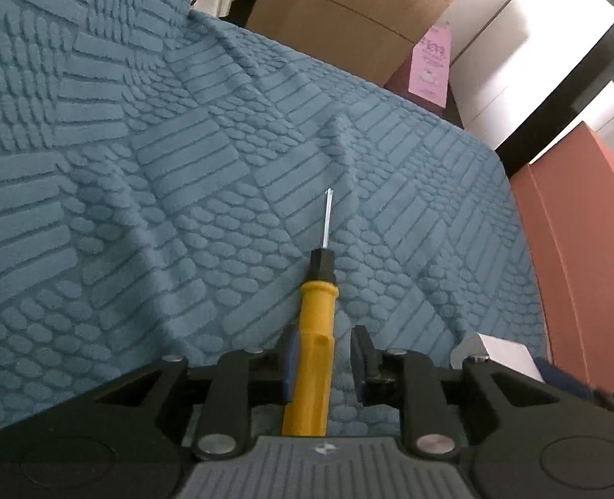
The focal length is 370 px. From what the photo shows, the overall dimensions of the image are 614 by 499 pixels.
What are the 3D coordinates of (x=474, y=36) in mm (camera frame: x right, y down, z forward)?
(605, -786, 1088)

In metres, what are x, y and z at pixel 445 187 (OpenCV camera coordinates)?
(0.119, -0.053, 0.298)

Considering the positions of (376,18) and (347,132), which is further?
(376,18)

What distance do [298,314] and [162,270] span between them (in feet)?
0.240

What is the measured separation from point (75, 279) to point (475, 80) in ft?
4.186

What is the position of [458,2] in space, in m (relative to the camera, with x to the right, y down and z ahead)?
(0.512, -0.860, 0.984)

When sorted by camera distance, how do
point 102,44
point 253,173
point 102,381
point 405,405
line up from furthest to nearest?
point 253,173 → point 102,44 → point 102,381 → point 405,405

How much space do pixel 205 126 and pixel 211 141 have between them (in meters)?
0.014

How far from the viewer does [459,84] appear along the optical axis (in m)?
1.147

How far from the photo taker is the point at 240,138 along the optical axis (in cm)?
23.2

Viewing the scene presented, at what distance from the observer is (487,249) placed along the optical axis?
0.285 meters

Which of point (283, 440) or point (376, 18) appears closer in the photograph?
point (283, 440)

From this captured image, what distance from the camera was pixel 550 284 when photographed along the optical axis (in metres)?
0.292

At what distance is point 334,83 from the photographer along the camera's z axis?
303 mm

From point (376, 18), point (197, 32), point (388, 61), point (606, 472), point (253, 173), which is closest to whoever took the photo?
point (606, 472)

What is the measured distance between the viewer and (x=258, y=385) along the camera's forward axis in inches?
3.63

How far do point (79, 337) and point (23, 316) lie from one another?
0.093 feet

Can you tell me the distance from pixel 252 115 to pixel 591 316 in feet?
1.041

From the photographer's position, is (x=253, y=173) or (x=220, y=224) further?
(x=253, y=173)

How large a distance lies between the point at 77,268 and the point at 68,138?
67 millimetres

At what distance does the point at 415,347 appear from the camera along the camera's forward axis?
208 millimetres

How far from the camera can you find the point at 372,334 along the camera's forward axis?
202mm

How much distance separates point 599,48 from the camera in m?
0.251
